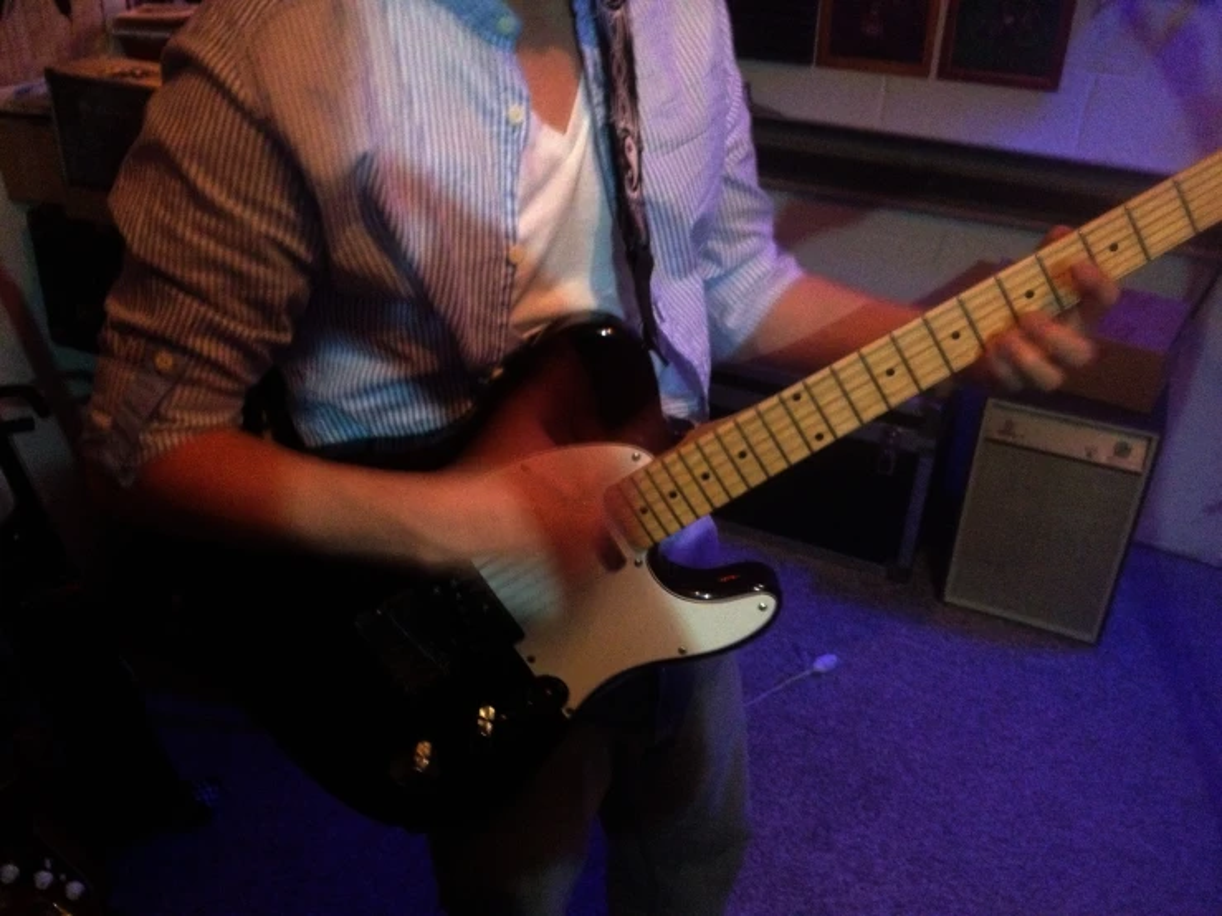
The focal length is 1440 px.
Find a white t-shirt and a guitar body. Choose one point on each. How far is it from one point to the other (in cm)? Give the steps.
White t-shirt: at (566, 227), depth ≈ 110.1 cm
Guitar body: at (490, 629), depth ≈ 111.9 cm
Difference across the image ≈ 31.5 cm
Depth difference = 111.9 - 110.1 = 1.8 cm
Total distance = √(difference across the image² + depth difference²) = √(31.5² + 1.8²) = 31.6 cm
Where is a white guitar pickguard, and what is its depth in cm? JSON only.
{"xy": [609, 597], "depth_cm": 113.2}
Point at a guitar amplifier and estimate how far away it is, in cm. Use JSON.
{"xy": [1049, 511], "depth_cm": 202.3}
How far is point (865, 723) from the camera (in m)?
1.966
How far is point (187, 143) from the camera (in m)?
0.966
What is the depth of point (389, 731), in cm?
111.8
